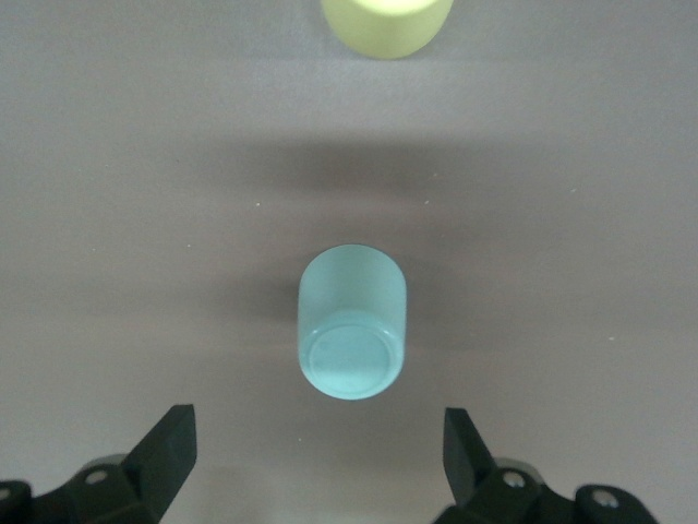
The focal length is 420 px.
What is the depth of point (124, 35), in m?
0.25
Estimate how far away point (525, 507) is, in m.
0.10
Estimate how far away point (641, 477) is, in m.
0.35
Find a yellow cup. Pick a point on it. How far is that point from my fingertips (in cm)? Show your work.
Where the fingertips would meet: at (323, 417), depth ≈ 16.4 cm
Yellow cup: at (386, 30), depth ≈ 19.3 cm
Forward = object depth − fingertip depth = 19.3 − 16.4 = 2.9 cm
Right of the fingertips ≈ 2.7 cm
Down from the fingertips ≈ -16.7 cm
Distance = √(forward² + right² + down²) = √(2.9² + 2.7² + (-16.7)²) = 17.2 cm
